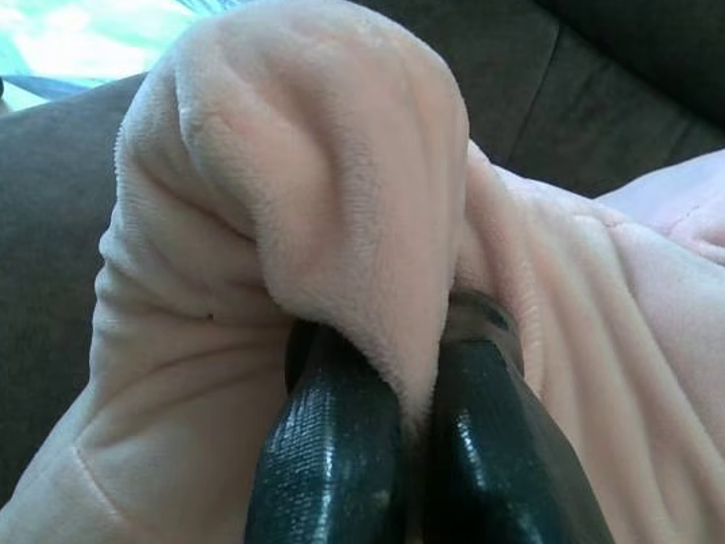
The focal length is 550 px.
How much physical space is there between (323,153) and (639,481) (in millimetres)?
80

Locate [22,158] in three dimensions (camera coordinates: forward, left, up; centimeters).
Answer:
(34.2, 21.2, 7.1)

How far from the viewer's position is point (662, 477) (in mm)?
99

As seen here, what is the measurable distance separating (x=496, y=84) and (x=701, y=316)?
0.472 metres

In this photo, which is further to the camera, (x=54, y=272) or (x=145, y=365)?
(x=54, y=272)

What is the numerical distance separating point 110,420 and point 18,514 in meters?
0.032

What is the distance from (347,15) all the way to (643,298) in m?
0.081

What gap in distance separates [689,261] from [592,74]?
0.481 meters

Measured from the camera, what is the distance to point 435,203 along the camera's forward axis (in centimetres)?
7.6

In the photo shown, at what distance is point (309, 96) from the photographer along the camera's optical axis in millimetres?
73

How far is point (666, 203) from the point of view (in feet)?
0.508

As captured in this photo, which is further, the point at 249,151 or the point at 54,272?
the point at 54,272

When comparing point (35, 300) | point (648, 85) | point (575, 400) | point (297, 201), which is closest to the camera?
point (297, 201)

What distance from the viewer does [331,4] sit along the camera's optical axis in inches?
3.21

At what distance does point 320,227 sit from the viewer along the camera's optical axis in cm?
6.9

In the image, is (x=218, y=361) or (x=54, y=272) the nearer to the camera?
(x=218, y=361)

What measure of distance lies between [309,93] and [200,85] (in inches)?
0.58

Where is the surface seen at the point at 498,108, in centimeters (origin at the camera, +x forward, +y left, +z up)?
(54.1, -13.3, 15.9)

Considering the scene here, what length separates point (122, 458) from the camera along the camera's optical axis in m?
0.107

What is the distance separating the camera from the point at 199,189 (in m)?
0.079

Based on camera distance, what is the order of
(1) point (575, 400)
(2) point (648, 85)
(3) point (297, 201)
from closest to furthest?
(3) point (297, 201)
(1) point (575, 400)
(2) point (648, 85)

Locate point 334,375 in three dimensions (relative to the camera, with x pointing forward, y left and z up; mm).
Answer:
(62, 3, -12)

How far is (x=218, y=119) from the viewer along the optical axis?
0.233ft
